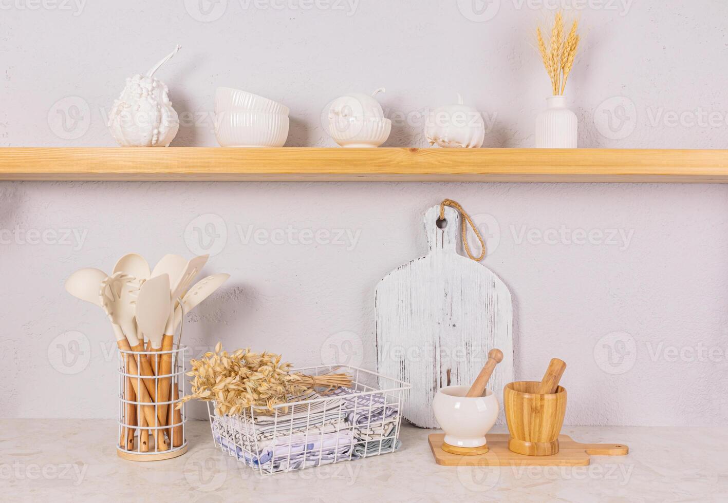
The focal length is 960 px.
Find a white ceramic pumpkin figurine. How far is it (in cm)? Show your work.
Location: (144, 112)
Opposite edges: (135, 146), (178, 45)
Size in pixels = sqrt((178 - 135)**2 + (146 - 45)**2) = 110 px
True size ~ 18.3 cm
Depth = focal length * true size / size in pixels = 960 * 18.3 / 110 = 159.7 cm
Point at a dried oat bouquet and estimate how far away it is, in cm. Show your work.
Location: (251, 380)
Opposite edges: (187, 374), (350, 383)
Size in pixels = sqrt((350 - 187)**2 + (383 - 374)**2) = 163 px
True size ~ 25.5 cm
Depth = focal length * true size / size in pixels = 960 * 25.5 / 163 = 150.2 cm
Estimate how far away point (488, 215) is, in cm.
174.3
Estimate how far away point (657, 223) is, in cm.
173.8
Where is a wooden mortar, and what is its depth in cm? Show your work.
Location: (536, 413)
Opposite edges: (526, 455), (553, 359)
Size in pixels = sqrt((553 - 526)**2 + (455 - 359)**2) = 100 px
True size ~ 16.1 cm
Depth = focal length * true size / size in pixels = 960 * 16.1 / 100 = 154.6 cm
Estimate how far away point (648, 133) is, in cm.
173.4
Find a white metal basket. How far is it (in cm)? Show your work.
Location: (317, 424)
Opposite edges: (216, 446), (401, 405)
Size in pixels = sqrt((401 - 216)**2 + (446 - 405)**2) = 189 px
True size ~ 30.5 cm
Depth = focal length * true size / size in pixels = 960 * 30.5 / 189 = 154.9 cm
